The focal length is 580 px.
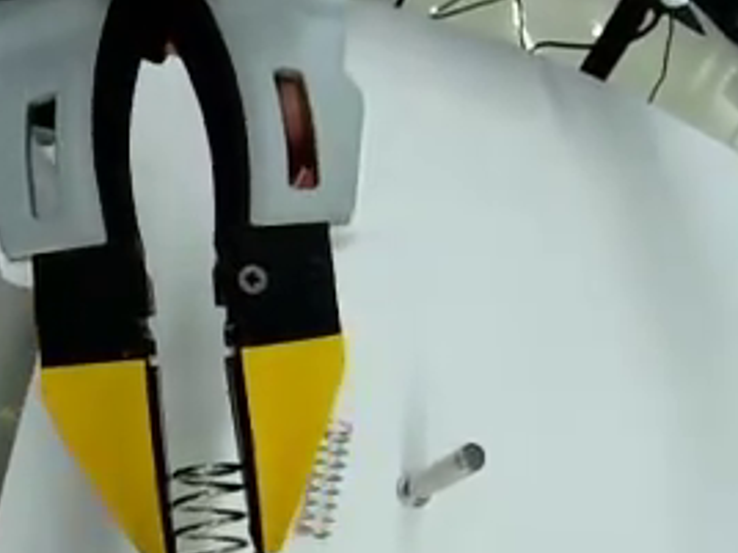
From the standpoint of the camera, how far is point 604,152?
1.553ft

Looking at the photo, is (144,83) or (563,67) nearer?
(144,83)

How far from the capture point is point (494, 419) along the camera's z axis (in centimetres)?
29.2

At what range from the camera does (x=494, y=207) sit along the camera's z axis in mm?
381

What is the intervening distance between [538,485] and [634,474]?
76mm

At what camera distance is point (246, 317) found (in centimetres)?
10.9

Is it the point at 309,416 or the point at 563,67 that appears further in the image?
the point at 563,67

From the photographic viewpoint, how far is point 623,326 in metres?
0.36

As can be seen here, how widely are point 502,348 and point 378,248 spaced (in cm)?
8.8

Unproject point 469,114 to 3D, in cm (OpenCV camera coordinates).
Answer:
(8.1, -12.4, 43.3)

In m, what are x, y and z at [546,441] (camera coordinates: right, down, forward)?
(0.099, 0.082, 0.296)

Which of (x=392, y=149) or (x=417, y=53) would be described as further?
(x=417, y=53)

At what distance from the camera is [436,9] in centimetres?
208.0

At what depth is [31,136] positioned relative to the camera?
0.10 metres

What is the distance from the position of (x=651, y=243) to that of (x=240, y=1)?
1.320 ft

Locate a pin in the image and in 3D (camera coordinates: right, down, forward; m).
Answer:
(444,471), at (0.032, 0.075, 0.221)

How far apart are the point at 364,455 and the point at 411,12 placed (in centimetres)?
40.9

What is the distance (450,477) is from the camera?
218 millimetres
